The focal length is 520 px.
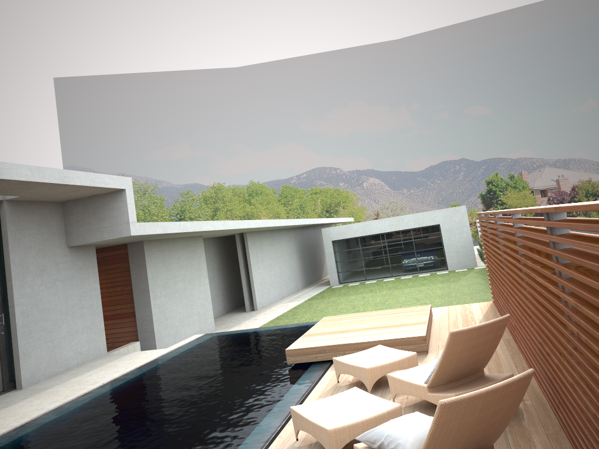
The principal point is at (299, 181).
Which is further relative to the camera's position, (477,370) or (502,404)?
(477,370)

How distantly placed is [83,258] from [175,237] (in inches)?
150

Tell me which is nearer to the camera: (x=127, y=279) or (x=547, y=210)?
(x=547, y=210)

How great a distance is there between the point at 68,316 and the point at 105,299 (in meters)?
3.49

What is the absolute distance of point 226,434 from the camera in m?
5.11

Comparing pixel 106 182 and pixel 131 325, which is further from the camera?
pixel 131 325

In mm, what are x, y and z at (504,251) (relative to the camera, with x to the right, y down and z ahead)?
(2562, 882, 6459)

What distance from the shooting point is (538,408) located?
14.8ft

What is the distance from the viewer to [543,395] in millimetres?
4804

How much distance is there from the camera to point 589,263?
2.29 meters

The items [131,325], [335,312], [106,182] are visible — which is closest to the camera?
[106,182]

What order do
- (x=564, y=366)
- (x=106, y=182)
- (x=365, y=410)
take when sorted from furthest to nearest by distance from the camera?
(x=106, y=182) > (x=365, y=410) > (x=564, y=366)

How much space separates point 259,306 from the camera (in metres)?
19.7

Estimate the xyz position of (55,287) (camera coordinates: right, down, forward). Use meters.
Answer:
(-4.68, 2.05, 9.92)

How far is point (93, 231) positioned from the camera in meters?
10.3

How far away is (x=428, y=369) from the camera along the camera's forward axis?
207 inches

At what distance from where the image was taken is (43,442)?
5760mm

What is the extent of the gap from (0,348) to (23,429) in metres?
2.88

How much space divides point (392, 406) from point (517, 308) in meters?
2.32

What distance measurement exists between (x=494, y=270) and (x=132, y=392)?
5.81 meters

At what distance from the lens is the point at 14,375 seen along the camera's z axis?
8940 millimetres

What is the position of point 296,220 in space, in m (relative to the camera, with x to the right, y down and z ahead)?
(-0.11, 1.61, 21.33)

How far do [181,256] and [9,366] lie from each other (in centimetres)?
613
